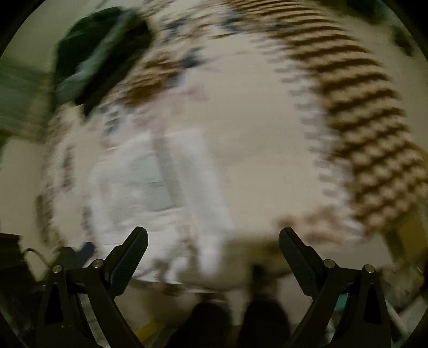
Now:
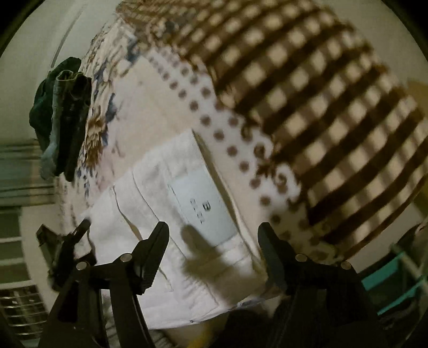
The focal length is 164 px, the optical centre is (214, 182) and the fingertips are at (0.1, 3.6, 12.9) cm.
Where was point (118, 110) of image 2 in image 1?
[207, 61]
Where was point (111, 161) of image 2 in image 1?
[177, 102]
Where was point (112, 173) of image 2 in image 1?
[173, 114]
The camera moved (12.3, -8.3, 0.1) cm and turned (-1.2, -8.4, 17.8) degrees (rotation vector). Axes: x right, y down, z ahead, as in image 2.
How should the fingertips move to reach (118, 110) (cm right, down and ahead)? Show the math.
In image 1: (207, 61)
Lens distortion: too large to triangulate
Estimated depth ≈ 24.2 cm
Right of the camera ≈ -17.6 cm
Down from the camera ≈ -13.2 cm
Offset = (right, down, depth) − fingertips = (-17.6, -13.2, 24.2) − (0.1, 3.6, 12.9) = (-17.7, -16.8, 11.3) cm
If I closed now, would that point be between the fingertips? no
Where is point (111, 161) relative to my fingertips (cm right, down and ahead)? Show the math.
In image 1: (177, 102)
Lens distortion: too large to triangulate
Estimated depth ≈ 25.8 cm
Right of the camera ≈ -19.0 cm
Down from the camera ≈ -3.9 cm
Offset = (right, down, depth) − fingertips = (-19.0, -3.9, 25.8) − (0.1, 3.6, 12.9) = (-19.1, -7.5, 12.9) cm
If I closed now, would that point be between the fingertips? no
